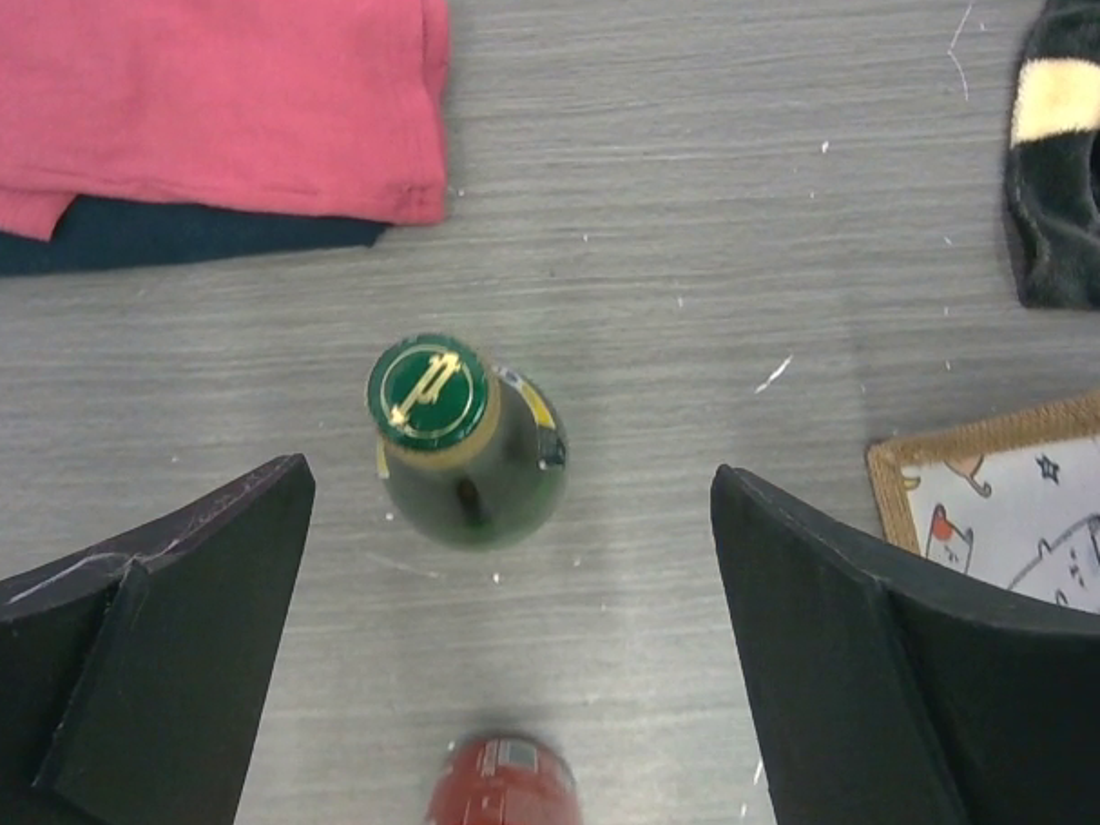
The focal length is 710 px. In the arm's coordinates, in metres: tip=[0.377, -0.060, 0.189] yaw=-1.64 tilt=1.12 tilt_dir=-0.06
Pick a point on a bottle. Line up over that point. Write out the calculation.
Bottle: at (466, 445)
Spot straight below the gripper: (515, 501)
Offset right in the picture ≈ -0.009 m
Offset up in the picture ≈ 0.006 m
Picture right, in the arm's axes = (cos(yaw), sin(yaw)) = (cos(-1.64), sin(-1.64)) = (-0.069, -0.998)
Picture up, in the arm's axes = (-sin(yaw), cos(yaw)) = (0.998, -0.069)
Move = offset right × picture right + offset up × picture up = -0.009 × (-0.069, -0.998) + 0.006 × (0.998, -0.069) = (0.007, 0.009) m
New position = tip + move = (0.377, -0.060) + (0.007, 0.009) = (0.384, -0.051) m
Distance to move = √(0.007² + 0.009²) = 0.011 m
Lined up before moving (within 0.02 m)? 0.011 < 0.02, so yes
